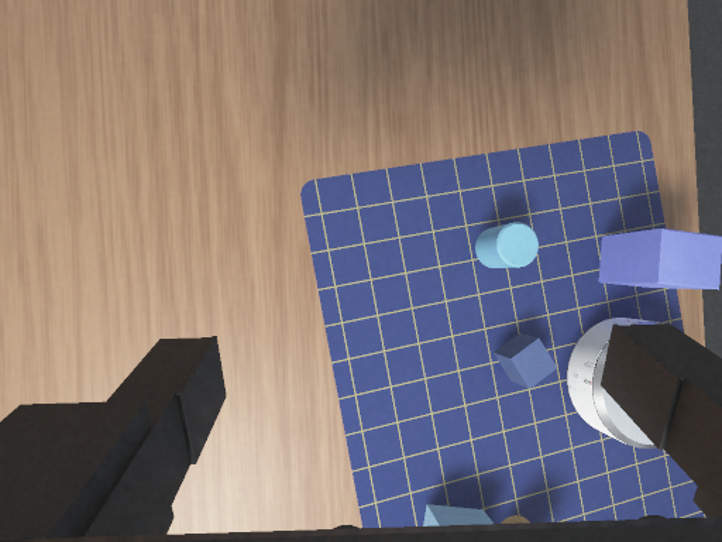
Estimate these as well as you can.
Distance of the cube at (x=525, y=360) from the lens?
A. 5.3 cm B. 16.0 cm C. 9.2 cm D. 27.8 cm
D
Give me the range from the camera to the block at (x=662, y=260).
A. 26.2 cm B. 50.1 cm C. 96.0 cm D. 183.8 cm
A
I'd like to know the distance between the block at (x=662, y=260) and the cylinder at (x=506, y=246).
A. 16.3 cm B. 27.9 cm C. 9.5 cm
C
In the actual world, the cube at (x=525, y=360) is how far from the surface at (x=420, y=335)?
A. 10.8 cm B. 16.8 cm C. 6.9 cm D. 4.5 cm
C
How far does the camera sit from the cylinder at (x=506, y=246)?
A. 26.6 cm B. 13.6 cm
A
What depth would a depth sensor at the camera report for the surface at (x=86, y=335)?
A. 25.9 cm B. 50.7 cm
A
